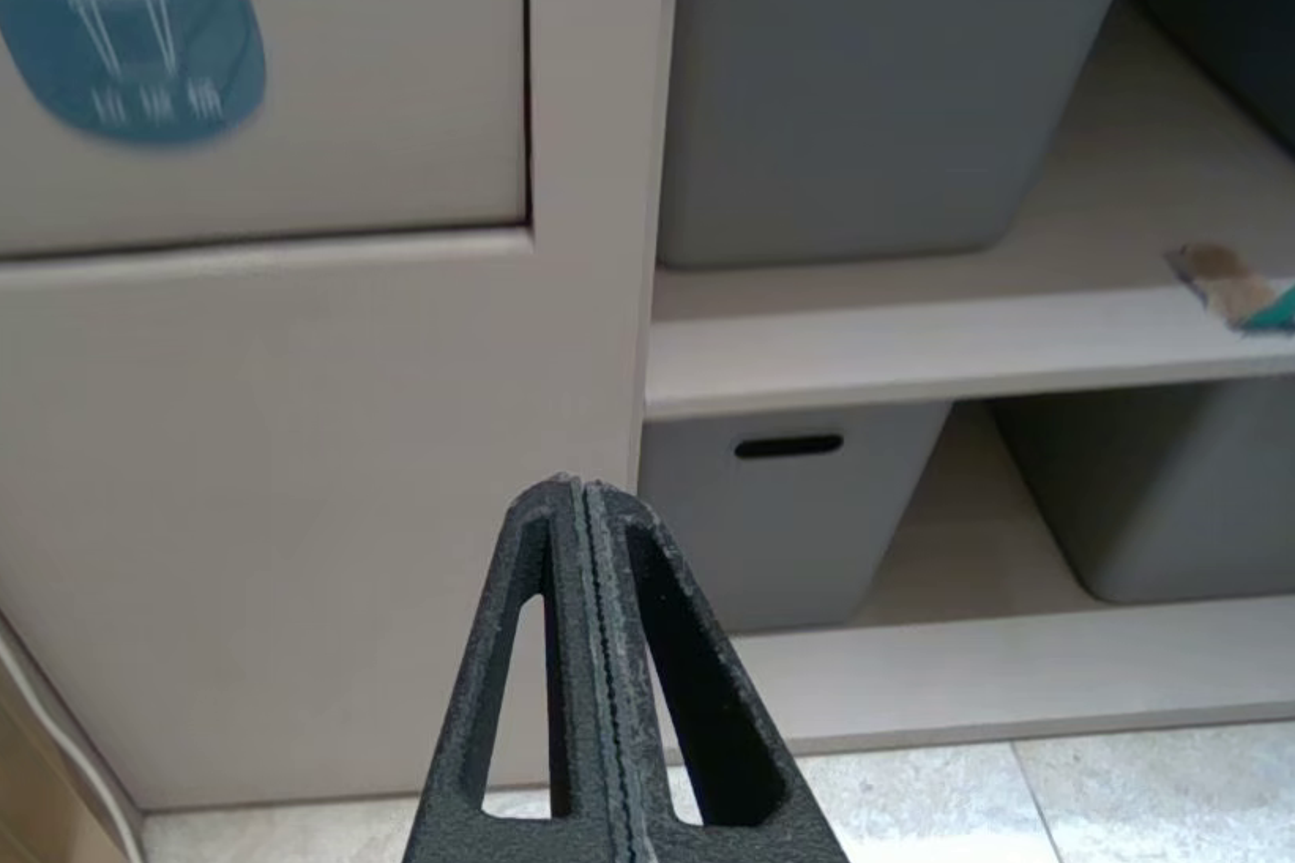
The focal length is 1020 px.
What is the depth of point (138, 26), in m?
0.389
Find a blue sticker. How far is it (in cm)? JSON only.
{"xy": [136, 52], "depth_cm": 39.8}
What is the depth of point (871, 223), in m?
0.617
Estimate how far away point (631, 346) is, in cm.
52.5
